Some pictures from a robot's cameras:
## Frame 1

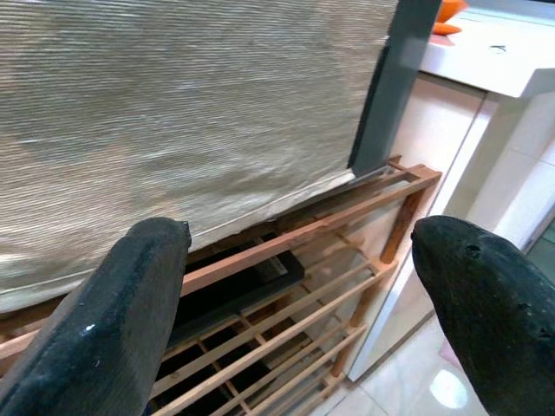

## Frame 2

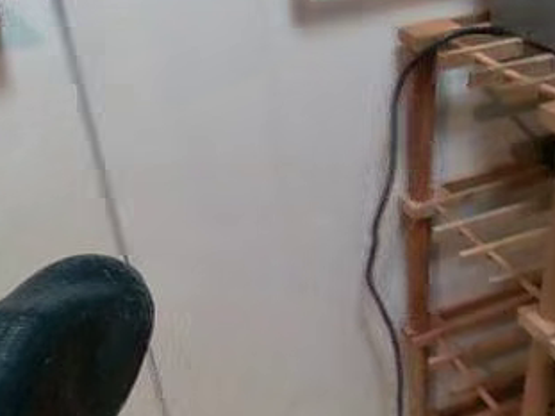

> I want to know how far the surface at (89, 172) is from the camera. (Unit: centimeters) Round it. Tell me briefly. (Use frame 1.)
Approximately 19 centimeters.
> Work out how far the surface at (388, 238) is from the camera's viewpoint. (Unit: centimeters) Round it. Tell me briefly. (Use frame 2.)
Around 79 centimeters.
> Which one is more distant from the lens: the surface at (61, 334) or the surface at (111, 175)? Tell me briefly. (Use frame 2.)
The surface at (111, 175).
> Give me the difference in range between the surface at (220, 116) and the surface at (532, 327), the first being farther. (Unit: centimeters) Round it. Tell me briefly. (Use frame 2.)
Just about 10 centimeters.
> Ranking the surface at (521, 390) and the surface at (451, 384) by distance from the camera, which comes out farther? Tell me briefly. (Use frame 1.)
That would be the surface at (451, 384).
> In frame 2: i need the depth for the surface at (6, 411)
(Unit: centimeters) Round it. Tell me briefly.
Looks like 7 centimeters.
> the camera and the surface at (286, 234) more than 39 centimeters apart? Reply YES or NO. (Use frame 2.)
YES
